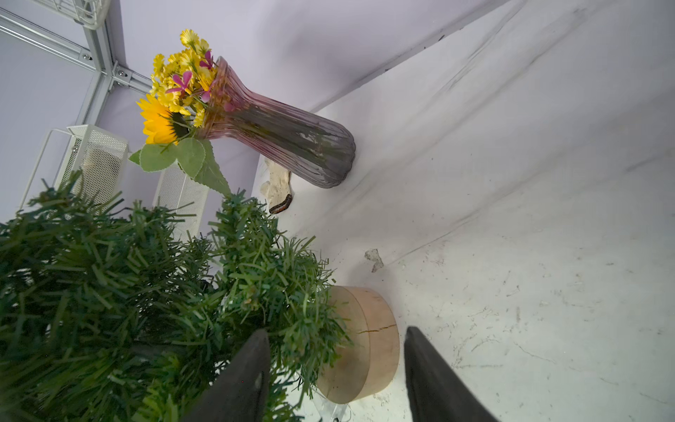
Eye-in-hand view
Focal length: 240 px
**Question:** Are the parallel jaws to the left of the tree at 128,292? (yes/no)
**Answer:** No.

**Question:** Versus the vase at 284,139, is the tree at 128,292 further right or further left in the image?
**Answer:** Left.

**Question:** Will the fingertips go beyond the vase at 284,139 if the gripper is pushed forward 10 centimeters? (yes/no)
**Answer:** No.

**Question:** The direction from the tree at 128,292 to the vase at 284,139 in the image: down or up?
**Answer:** Up.

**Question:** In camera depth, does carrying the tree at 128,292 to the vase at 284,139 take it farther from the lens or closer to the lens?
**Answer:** Farther.

